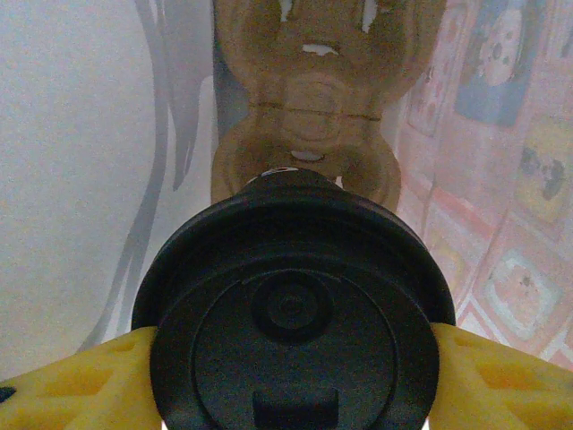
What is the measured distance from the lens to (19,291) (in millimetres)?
215

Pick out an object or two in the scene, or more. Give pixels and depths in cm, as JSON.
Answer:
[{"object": "takeout coffee", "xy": [295, 332], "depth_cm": 8.2}]

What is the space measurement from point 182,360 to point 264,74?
0.142m

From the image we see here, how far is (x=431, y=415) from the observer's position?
0.276 feet

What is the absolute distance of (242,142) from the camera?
19.3cm

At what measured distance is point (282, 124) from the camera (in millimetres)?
190

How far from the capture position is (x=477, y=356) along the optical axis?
73 millimetres

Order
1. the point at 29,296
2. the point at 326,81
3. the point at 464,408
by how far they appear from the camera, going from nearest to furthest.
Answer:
1. the point at 464,408
2. the point at 326,81
3. the point at 29,296

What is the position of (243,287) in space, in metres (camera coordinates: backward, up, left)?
(-0.078, -0.016, 0.010)

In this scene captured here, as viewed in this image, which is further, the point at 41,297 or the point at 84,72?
the point at 41,297

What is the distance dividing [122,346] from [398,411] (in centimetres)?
6.8

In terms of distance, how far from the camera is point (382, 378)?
82mm

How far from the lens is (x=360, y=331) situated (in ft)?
0.260

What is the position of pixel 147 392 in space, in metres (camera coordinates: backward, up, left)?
(-0.081, -0.041, 0.033)

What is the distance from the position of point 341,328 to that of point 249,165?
0.456 feet

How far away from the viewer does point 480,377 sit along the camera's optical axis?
0.066m

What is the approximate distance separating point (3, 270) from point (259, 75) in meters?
0.190

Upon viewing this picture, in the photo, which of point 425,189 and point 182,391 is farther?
point 425,189
